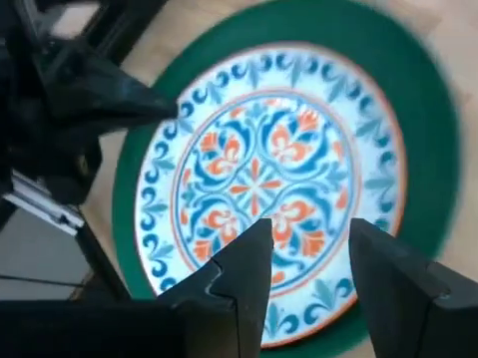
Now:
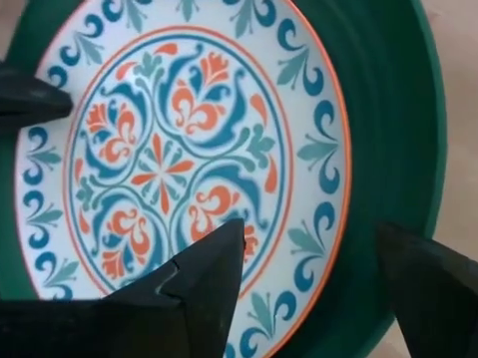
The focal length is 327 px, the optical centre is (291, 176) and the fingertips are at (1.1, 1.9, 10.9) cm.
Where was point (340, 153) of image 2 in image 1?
[397, 186]
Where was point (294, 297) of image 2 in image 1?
[350, 283]
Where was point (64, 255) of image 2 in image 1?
[164, 238]
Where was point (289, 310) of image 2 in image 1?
[347, 291]
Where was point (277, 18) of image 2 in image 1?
[361, 95]
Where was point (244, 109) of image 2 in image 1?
[326, 150]
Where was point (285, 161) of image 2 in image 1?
[354, 188]
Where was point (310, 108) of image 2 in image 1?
[377, 155]
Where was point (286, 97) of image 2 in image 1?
[360, 146]
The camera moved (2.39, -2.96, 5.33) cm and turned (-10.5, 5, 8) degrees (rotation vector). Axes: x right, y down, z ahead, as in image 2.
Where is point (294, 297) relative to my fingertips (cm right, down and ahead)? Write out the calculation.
In image 1: (350, 283)
Lens distortion: small
Without the rotation = (350, 283) rotated by (10.5, -5, -8) degrees = (329, 212)
Parallax in y = 212 - 297 = -85 px
Pixels from centre = 212 - 176 = 36 px
Depth = (focal length * move down - pixels from centre * move ahead) / parallax = (327 * (-2.96) - 36 * 5.33) / (-85) = (-967.92 - 191.88) / (-85) = -1159.8 / (-85) = 13.6 cm
Right of the camera = (x - centre x) * depth / focal length = (294 - 291) * 13.6 / 327 = 0.1 cm
Down from the camera = (y - centre y) * depth / focal length = (297 - 176) * 13.6 / 327 = 5.0 cm
Offset = (right, down, depth) - fingertips = (0.1, 5.0, 13.6) - (1.1, 1.9, 10.9) = (-1.0, 3.1, 2.7) cm
Between the fingers? no
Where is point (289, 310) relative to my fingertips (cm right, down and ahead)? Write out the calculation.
In image 1: (347, 291)
Lens distortion: small
Without the rotation = (347, 291) rotated by (10.5, -5, -8) degrees = (327, 220)
Parallax in y = 220 - 310 = -90 px
Pixels from centre = 220 - 176 = 44 px
Depth = (focal length * move down - pixels from centre * move ahead) / parallax = (327 * (-2.96) - 44 * 5.33) / (-90) = (-967.92 - 234.52) / (-90) = -1202.44 / (-90) = 13.4 cm
Right of the camera = (x - centre x) * depth / focal length = (289 - 291) * 13.4 / 327 = -0.1 cm
Down from the camera = (y - centre y) * depth / focal length = (310 - 176) * 13.4 / 327 = 5.5 cm
Offset = (right, down, depth) - fingertips = (-0.1, 5.5, 13.4) - (1.1, 1.9, 10.9) = (-1.2, 3.6, 2.5) cm
Between the fingers? no
